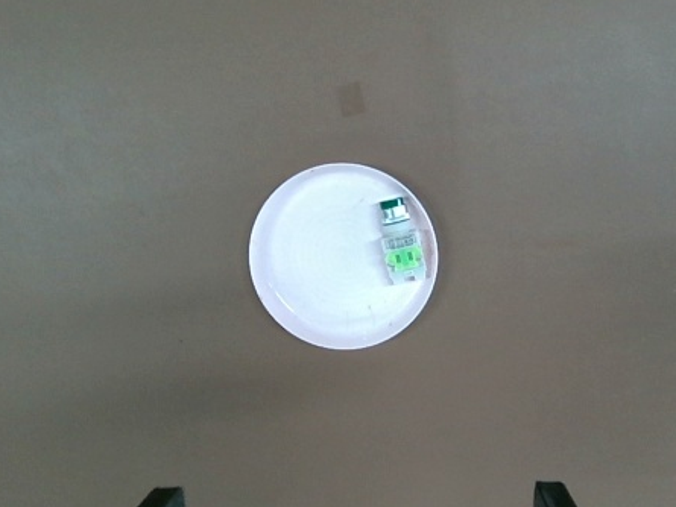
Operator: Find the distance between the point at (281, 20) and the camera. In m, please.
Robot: The depth is 0.569 meters.
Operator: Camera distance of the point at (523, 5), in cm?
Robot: Around 54.4 centimeters.
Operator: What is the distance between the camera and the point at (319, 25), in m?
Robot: Estimated at 0.566 meters.
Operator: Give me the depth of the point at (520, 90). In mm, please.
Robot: Approximately 555 millimeters.
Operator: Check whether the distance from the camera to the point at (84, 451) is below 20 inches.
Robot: No
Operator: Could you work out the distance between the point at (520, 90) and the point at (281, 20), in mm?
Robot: That's roughly 236 millimeters.
